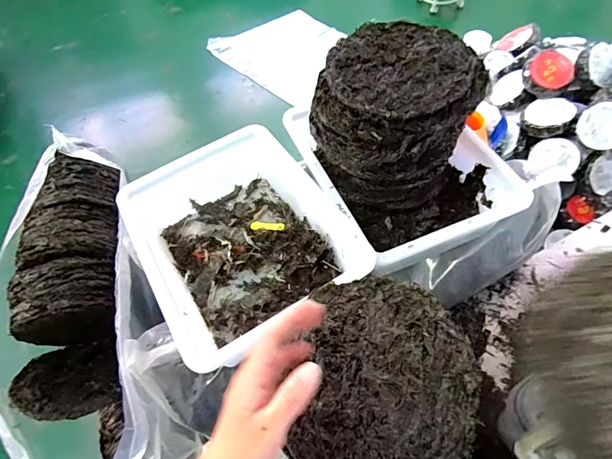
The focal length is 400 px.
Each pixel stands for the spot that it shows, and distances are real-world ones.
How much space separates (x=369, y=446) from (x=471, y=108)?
1.395ft

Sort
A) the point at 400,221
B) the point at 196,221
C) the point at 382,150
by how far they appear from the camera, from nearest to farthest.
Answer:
the point at 382,150 < the point at 400,221 < the point at 196,221

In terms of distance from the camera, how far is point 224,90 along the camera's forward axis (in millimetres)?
2284

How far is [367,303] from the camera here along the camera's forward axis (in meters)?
0.436

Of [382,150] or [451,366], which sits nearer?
[451,366]

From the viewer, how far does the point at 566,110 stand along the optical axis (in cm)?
133.9

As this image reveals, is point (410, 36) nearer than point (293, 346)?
No

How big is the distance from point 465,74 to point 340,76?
166 mm

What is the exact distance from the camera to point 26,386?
0.662 metres

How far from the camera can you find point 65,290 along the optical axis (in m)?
0.665

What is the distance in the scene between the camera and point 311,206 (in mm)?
663

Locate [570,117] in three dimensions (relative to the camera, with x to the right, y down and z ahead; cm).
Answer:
(88.1, -37.3, 132.0)

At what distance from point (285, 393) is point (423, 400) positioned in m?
0.155

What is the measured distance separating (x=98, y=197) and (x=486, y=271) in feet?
2.527

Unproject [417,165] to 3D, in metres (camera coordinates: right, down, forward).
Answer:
(0.165, -0.095, 0.586)

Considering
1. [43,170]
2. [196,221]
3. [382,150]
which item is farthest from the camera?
[43,170]

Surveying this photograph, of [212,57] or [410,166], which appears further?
[212,57]

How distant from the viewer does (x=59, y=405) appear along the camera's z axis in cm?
63.8

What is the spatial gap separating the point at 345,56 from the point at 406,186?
0.728 ft

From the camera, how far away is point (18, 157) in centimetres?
203.1

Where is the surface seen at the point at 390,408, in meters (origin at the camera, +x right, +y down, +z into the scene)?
(0.078, 0.166, 0.369)

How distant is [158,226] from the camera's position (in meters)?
0.706

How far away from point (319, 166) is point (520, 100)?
1185mm
